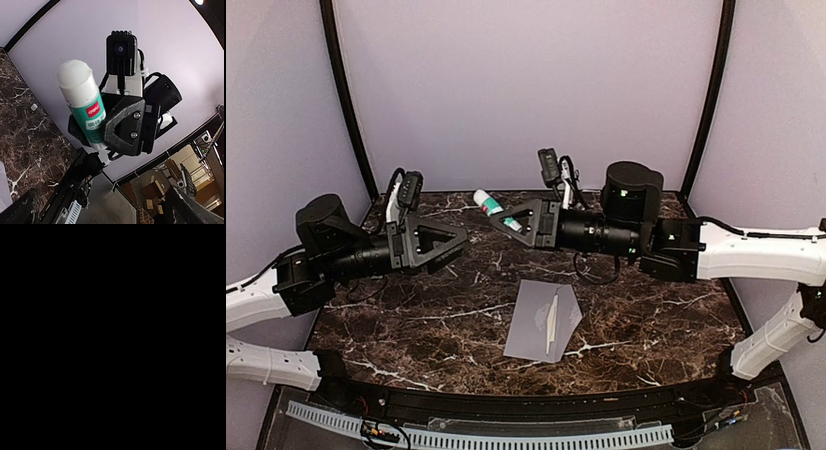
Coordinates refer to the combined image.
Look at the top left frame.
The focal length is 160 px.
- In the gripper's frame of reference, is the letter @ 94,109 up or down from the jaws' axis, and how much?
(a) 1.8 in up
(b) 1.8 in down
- (a) 1.8 in up
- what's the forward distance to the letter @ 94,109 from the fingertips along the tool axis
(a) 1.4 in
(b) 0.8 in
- (a) 1.4 in
